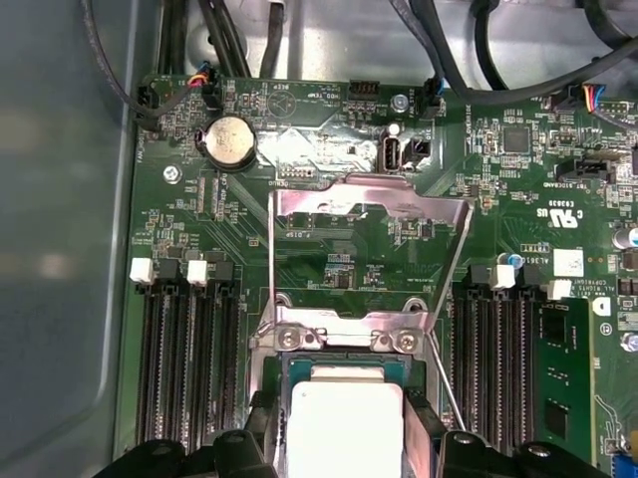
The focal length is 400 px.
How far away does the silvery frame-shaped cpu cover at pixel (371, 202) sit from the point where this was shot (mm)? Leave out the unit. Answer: 160
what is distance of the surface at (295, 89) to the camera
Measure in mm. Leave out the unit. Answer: 169
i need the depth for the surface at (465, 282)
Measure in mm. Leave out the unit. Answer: 153
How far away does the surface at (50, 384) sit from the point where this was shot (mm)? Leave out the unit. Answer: 118
